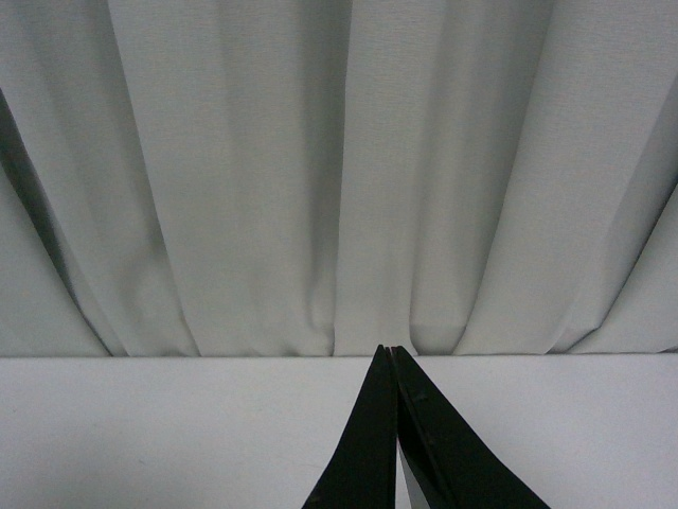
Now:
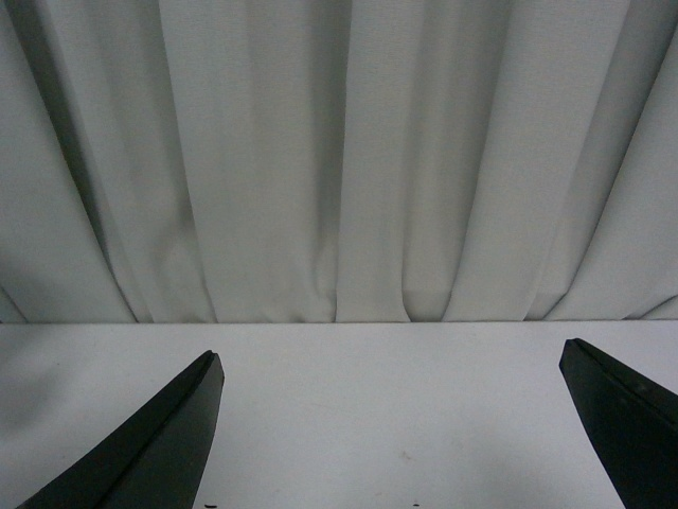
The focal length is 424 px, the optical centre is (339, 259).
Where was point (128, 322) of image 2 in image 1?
[99, 356]
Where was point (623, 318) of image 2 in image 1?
[661, 351]
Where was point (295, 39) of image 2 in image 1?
[280, 37]
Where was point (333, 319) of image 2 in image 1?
[330, 353]
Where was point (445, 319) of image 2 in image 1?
[457, 353]
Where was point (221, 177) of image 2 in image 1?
[195, 203]
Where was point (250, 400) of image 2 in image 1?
[234, 457]
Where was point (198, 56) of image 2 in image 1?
[158, 58]
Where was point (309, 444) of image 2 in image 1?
out of view
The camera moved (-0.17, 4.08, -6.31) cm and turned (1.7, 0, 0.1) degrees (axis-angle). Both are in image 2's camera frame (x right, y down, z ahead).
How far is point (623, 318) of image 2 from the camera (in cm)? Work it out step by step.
Same point in image 1: (661, 351)
Lens distortion: small
Corrected for the turn = (661, 351) rotated by (-1.7, 0, -0.1) degrees = (663, 364)
Disparity in y = 364 - 318 = 46 px
Pixels from centre = 364 - 259 = 105 px
Depth = (focal length × move down - pixels from centre × move ahead) / disparity = (424 × 4.08 - 105 × (-6.31)) / 46 = (1729.92 - (-662.55)) / 46 = 2392.47 / 46 = 52.0 cm
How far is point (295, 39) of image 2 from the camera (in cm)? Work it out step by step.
Same point in image 1: (280, 37)
Lens distortion: small
Corrected for the turn = (280, 37) rotated by (-1.7, 0, -0.1) degrees = (281, 53)
Disparity in x = 281 - 295 = -14 px
Pixels from centre = 281 - 339 = -58 px
Depth = (focal length × move right - pixels from centre × move ahead) / disparity = (424 × (-0.17) - (-58) × (-6.31)) / (-14) = (-72.08 - 365.98) / (-14) = -438.06 / (-14) = 31.3 cm
